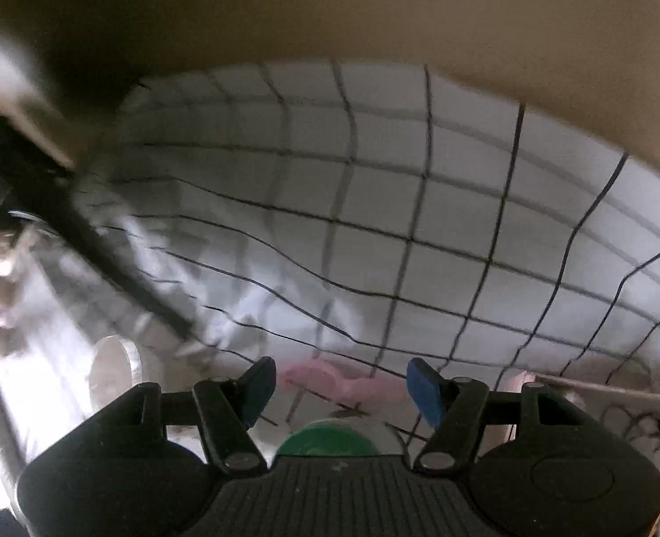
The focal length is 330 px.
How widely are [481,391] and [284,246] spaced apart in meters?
0.161

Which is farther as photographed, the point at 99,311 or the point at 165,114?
the point at 99,311

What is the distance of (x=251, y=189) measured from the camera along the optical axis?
221mm

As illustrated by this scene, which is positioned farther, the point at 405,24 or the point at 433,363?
the point at 433,363

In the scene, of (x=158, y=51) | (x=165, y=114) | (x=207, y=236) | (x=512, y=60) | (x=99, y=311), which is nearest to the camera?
(x=512, y=60)

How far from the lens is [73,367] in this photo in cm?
28.1

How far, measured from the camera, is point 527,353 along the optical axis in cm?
18.5

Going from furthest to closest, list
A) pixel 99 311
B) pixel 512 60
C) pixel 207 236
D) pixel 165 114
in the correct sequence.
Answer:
pixel 99 311, pixel 207 236, pixel 165 114, pixel 512 60

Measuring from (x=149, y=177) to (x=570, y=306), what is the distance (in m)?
0.362

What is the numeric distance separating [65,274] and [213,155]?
349 millimetres

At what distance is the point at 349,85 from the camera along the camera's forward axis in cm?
14.8

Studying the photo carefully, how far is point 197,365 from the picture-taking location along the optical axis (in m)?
0.281

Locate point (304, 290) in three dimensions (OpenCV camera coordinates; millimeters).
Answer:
(-17, 15, 222)

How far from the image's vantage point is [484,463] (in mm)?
50

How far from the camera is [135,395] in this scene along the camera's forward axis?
0.073m

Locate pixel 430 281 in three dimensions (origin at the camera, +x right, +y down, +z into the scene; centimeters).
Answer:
(6.0, 0.8, 18.9)

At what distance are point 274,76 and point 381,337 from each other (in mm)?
176

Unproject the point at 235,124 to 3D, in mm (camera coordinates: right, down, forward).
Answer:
(-67, -101, 208)

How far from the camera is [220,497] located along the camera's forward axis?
45 millimetres

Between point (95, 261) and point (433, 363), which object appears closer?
point (433, 363)

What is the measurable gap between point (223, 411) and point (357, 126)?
6.15 inches

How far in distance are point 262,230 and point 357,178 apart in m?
0.073

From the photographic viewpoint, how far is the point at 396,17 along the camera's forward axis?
103mm
